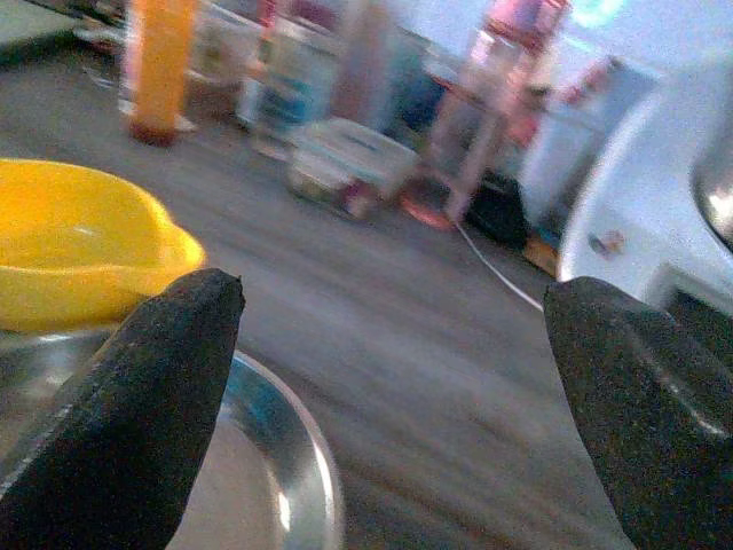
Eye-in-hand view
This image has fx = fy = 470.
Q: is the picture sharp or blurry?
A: it's pretty blurry and grainy, especially toward the back.
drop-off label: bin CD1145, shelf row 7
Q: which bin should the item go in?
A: it should go in bin CD1145.
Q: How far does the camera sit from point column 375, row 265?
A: About 0.366 m.
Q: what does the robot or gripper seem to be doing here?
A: it seems to be moving over a cluttered counter with its jaws open and empty, maybe about to handle some dishes.
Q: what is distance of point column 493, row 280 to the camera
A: Somewhere near 0.409 m.
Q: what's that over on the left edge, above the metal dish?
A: it's a yellow plastic bowl or scoop-like container.
